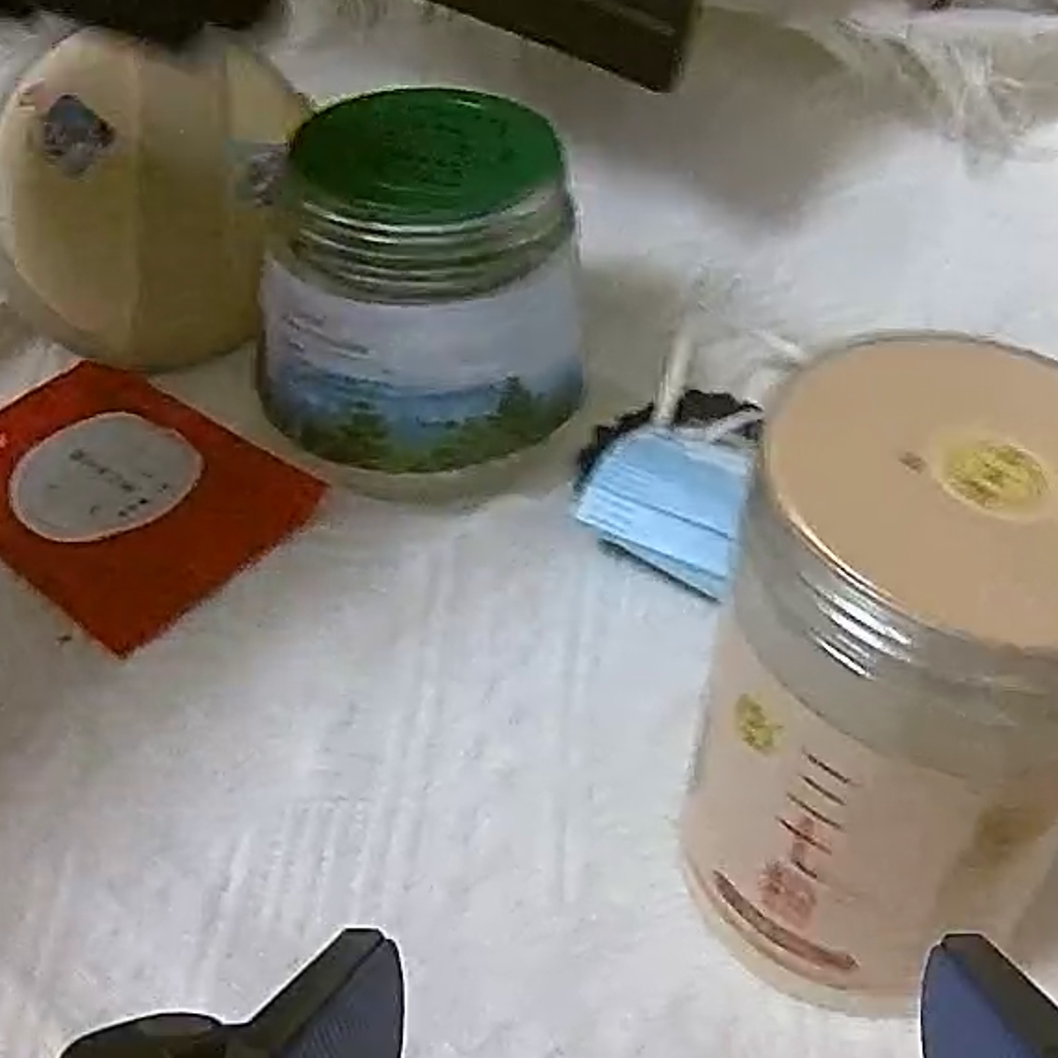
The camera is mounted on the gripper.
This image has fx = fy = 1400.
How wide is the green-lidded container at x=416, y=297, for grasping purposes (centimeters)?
7.2 centimeters
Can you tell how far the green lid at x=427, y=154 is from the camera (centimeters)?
29.5 centimeters
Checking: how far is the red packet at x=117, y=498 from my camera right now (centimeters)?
31.9 centimeters
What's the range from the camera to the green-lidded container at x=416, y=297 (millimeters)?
291 millimeters
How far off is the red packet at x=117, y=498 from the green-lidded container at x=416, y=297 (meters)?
0.092 meters
